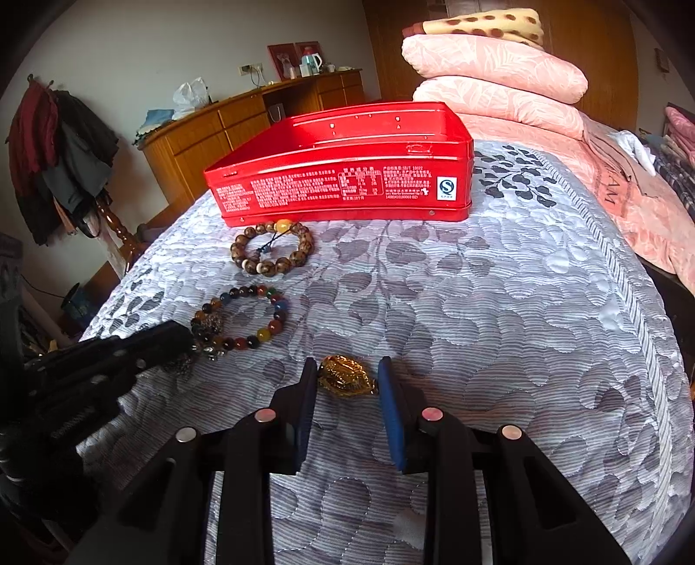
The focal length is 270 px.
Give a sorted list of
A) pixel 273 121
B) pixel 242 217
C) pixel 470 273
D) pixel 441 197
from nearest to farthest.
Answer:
pixel 470 273, pixel 441 197, pixel 242 217, pixel 273 121

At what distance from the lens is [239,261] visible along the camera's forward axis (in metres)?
0.20

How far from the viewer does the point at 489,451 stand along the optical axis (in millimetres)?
62

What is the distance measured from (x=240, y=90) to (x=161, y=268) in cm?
226.2

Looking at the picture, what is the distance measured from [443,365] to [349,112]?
0.38 metres

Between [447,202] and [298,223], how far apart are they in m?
0.12

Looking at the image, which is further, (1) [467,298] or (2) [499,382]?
(1) [467,298]

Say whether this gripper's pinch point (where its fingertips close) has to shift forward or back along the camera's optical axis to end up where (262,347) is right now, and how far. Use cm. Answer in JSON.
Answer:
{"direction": "forward", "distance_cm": 2.0}

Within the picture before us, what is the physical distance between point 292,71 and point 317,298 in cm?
241.8

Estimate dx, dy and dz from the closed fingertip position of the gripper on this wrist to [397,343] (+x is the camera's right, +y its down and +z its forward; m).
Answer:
(0.025, -0.012, 0.008)

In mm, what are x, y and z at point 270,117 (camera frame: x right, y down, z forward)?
(-564, -1303, 1574)

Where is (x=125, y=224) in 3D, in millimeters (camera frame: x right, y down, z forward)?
(-1520, -488, 1305)

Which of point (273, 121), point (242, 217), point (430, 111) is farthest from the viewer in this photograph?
point (273, 121)

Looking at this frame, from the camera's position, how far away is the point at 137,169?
123.5 cm

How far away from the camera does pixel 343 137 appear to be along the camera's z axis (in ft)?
1.20

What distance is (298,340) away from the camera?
149mm

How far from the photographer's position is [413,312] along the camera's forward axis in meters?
0.15

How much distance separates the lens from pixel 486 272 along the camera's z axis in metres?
0.16

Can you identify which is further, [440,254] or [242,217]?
[242,217]

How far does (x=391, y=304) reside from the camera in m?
0.16

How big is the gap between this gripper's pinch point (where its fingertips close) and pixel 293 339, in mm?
40

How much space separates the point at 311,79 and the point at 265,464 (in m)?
2.44

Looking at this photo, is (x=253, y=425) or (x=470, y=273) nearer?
(x=253, y=425)

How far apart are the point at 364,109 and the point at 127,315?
404 mm

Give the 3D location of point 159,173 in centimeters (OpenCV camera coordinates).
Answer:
(-123.2, -80.3, 129.2)

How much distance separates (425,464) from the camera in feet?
0.21

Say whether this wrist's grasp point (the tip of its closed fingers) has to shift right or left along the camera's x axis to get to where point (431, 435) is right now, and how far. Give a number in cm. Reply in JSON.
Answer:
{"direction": "right", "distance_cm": 2.4}
